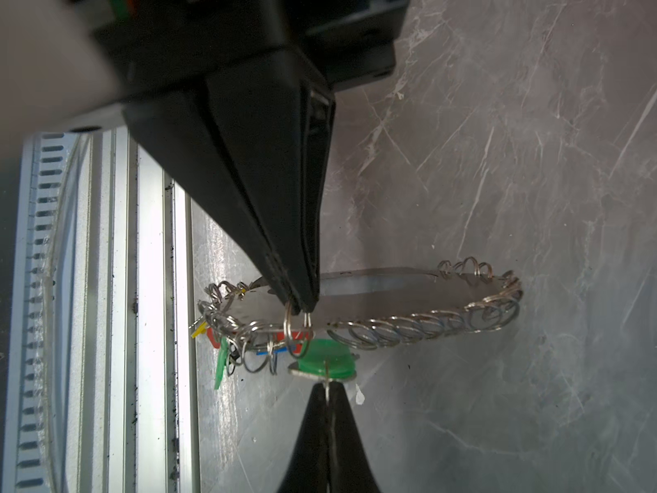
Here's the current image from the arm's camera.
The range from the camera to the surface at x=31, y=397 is 20.6 cm.
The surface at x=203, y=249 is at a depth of 22.8 cm.
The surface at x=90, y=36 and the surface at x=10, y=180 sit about 27.1 cm from each other.
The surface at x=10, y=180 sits 22.9 cm from the camera.
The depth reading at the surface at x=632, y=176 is 25.6 cm.
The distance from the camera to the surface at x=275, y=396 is 21.4 cm.
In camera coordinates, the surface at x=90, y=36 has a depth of 6.0 cm.
